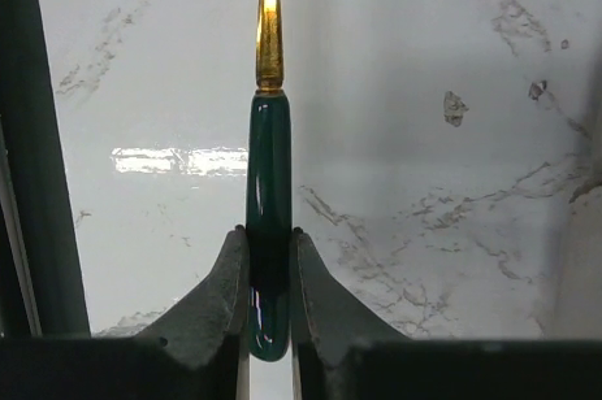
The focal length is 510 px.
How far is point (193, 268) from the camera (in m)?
0.194
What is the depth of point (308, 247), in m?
0.131
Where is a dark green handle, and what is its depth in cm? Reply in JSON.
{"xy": [269, 155], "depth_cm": 13.7}
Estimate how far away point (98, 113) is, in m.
0.182
